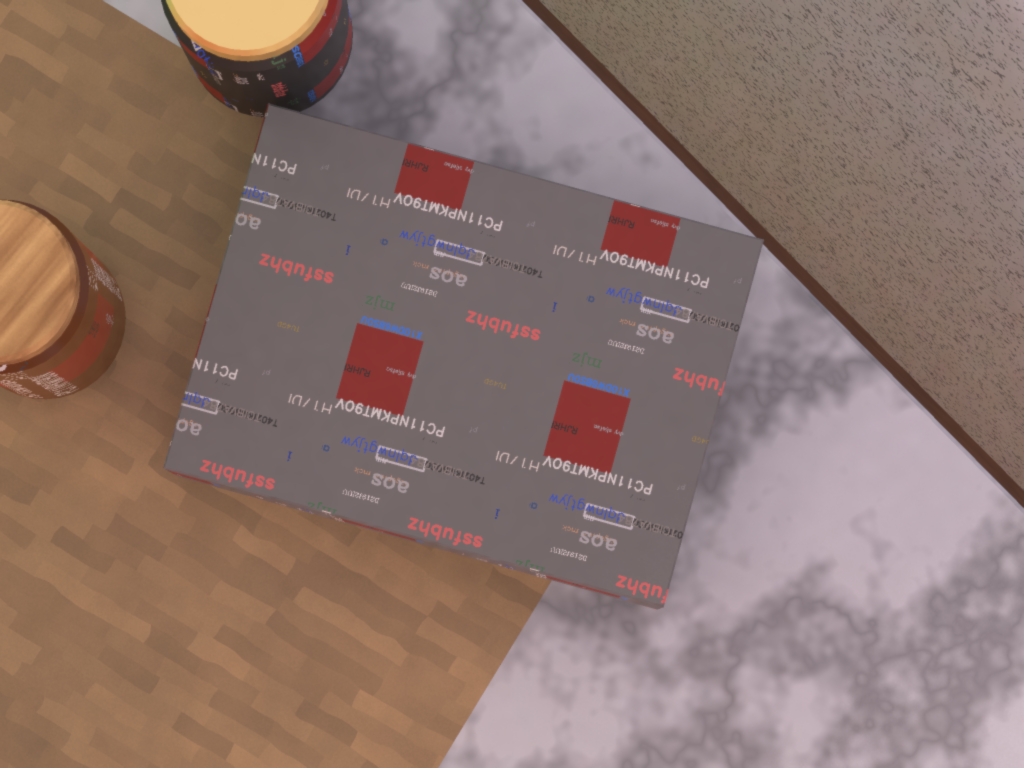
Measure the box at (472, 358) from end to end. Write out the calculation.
Real size ~ 21.3 cm
Opposite edges: (215, 287), (712, 425)
Size in the image = sqrt((712 - 215)**2 + (425 - 287)**2) = 516 px
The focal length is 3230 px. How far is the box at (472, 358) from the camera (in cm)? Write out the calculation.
Depth = focal length * real size / size in the image = 3230 * 21.3 / 516 = 133.3 cm
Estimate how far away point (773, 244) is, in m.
2.176
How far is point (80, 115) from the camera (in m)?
1.401
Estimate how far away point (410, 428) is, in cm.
132.9
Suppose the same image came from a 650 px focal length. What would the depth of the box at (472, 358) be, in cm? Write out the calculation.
Depth = focal length * real size / size in the image = 650 * 21.3 / 516 = 26.8 cm
